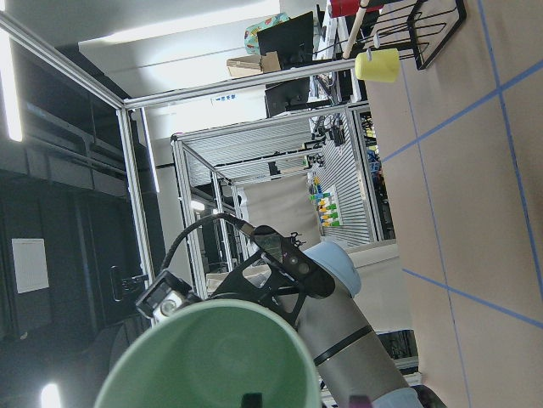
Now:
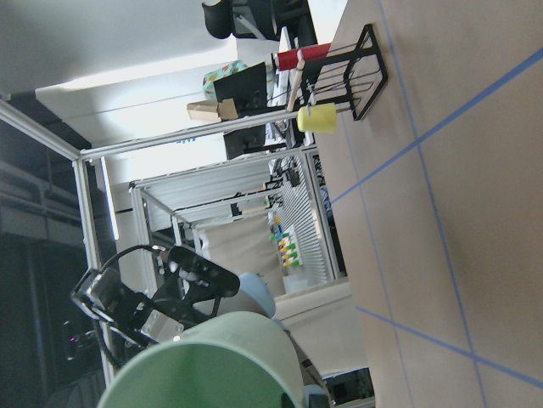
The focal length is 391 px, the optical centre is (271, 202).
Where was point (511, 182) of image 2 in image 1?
out of view
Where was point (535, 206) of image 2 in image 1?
out of view
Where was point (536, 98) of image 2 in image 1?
out of view
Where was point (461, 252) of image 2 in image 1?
out of view
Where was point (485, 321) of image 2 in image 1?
out of view
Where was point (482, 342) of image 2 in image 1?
out of view
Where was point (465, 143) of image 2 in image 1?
out of view
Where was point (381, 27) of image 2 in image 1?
out of view
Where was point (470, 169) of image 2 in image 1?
out of view
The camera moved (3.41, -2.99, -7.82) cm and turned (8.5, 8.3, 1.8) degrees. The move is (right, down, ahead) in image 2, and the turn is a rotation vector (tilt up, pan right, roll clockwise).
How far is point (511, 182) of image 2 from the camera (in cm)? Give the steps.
Same point in image 1: out of view, so can't triangulate
Estimated depth: about 48.2 cm
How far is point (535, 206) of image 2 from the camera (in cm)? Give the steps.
Same point in image 1: out of view, so can't triangulate
Estimated depth: about 45.2 cm
